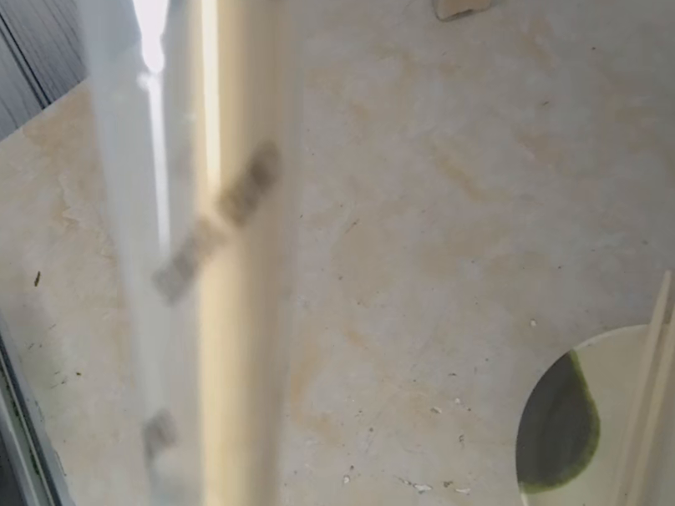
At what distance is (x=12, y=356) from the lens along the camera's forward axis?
388 millimetres

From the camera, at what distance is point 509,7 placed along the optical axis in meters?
0.469

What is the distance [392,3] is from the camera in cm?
48.8

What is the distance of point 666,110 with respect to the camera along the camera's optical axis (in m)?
0.411

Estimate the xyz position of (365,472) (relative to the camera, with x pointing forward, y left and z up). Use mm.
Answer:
(328, -14, -119)

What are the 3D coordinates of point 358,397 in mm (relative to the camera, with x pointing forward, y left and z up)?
(347, -10, -84)

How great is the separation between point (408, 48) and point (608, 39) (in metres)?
0.135

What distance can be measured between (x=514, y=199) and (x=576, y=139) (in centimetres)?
5.8

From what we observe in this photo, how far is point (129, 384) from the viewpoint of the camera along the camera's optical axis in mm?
368

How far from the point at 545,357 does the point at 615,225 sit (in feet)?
0.302

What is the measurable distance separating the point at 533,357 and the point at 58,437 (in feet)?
1.017

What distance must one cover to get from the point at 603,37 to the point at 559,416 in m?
0.266

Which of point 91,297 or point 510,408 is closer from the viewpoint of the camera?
point 510,408

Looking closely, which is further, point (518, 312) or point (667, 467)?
point (518, 312)

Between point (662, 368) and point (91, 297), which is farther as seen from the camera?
point (91, 297)

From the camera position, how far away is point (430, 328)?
0.362 m

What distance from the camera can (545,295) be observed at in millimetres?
364

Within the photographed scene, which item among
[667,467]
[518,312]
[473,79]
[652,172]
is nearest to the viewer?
[667,467]

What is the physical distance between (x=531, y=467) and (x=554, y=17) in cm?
31.1

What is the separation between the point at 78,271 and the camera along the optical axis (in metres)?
0.413

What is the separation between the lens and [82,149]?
0.468m

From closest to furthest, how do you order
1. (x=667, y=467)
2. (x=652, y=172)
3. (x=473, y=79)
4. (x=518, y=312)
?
(x=667, y=467)
(x=518, y=312)
(x=652, y=172)
(x=473, y=79)

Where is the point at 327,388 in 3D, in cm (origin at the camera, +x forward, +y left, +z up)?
(35.2, 0.9, -8.0)
